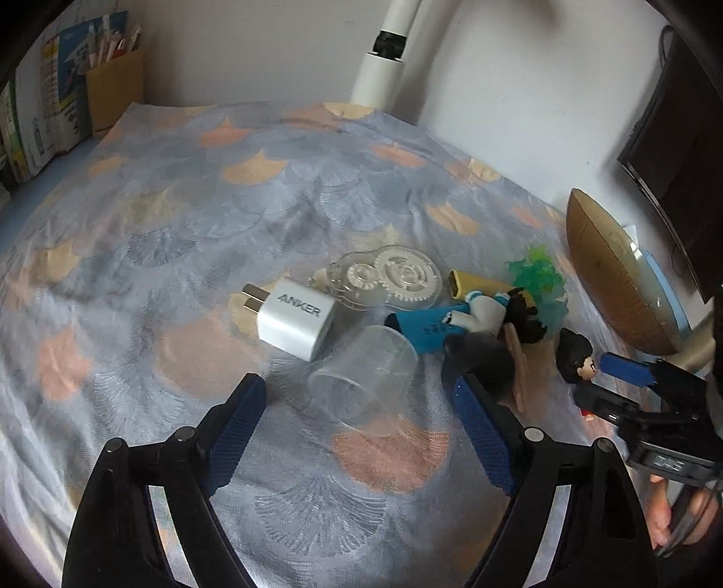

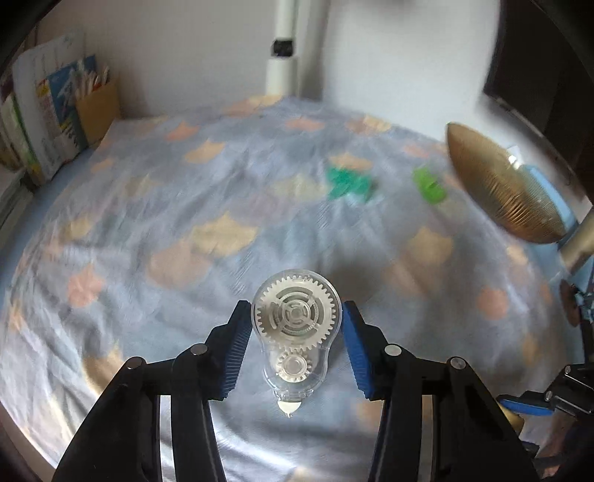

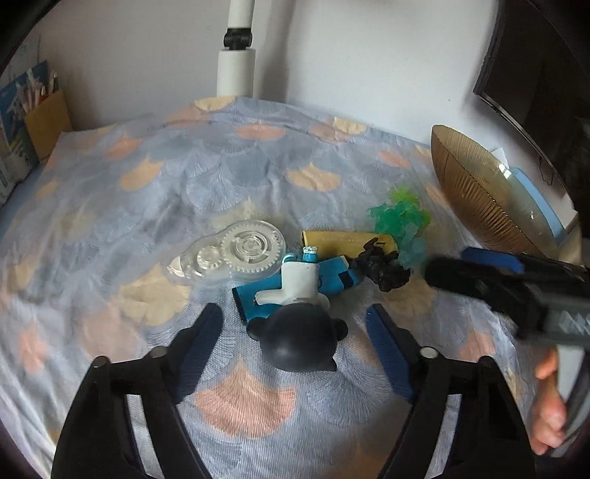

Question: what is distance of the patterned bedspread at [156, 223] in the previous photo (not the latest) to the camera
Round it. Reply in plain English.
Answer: Maybe 18 centimetres.

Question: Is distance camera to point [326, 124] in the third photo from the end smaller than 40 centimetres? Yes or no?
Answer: yes

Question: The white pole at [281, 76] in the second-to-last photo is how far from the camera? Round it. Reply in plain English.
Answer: Estimated at 26 centimetres.

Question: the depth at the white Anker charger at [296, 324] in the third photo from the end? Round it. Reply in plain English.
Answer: The white Anker charger at [296, 324] in the third photo from the end sits about 11 centimetres away.

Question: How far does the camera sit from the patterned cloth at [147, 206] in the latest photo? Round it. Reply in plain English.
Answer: Depth: 17 centimetres.

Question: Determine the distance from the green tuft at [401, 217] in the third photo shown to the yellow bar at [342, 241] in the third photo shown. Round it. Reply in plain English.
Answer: Estimated: 7 centimetres.

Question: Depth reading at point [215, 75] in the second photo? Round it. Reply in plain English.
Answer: Roughly 31 centimetres from the viewpoint.

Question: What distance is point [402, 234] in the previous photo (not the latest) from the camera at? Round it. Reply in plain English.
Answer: 20 centimetres, roughly.

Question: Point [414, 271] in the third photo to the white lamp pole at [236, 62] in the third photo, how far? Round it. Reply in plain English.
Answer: 29 centimetres

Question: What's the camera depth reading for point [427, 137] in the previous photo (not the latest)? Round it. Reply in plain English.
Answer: It's about 36 centimetres away.

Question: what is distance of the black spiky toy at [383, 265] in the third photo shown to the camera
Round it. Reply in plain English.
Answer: It's 15 centimetres away.

